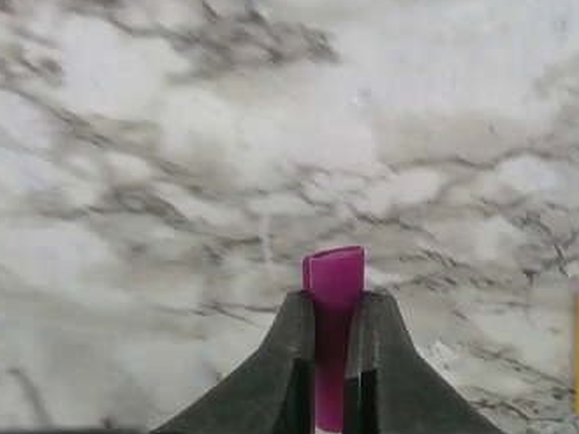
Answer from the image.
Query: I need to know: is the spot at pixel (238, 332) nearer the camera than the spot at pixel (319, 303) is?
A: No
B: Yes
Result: A: No
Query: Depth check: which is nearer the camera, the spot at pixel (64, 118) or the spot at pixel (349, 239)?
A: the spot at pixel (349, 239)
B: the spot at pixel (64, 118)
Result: A: the spot at pixel (349, 239)
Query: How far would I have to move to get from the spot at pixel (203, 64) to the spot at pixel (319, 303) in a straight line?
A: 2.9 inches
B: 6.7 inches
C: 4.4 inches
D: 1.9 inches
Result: B: 6.7 inches
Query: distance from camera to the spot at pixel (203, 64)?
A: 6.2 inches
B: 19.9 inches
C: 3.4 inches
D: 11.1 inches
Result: D: 11.1 inches
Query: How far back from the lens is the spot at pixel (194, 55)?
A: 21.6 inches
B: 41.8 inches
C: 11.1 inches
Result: C: 11.1 inches
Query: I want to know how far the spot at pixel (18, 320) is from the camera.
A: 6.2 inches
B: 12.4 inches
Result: B: 12.4 inches
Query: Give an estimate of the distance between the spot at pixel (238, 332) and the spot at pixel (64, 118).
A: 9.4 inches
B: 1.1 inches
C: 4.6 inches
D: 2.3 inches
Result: C: 4.6 inches
